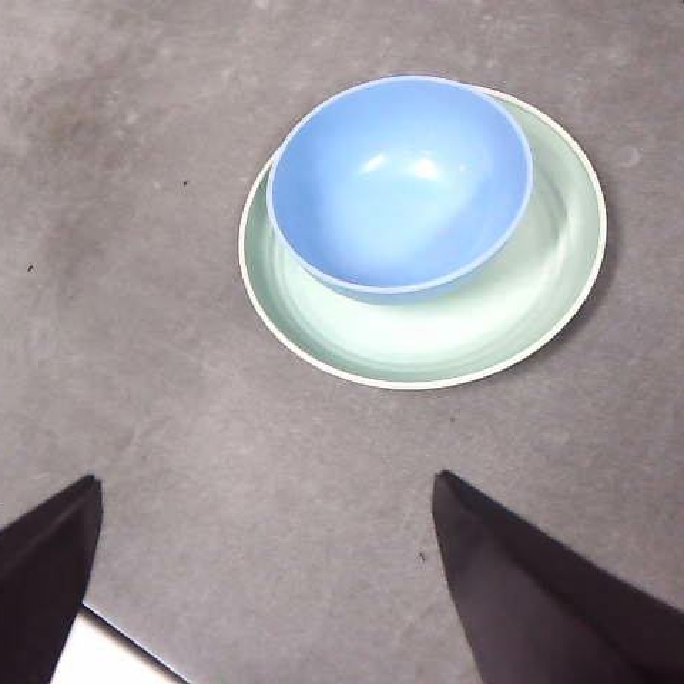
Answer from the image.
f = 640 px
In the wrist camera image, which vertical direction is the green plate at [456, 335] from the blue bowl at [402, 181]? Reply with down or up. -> down
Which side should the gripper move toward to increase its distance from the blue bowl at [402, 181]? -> left
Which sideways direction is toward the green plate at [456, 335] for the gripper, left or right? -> right
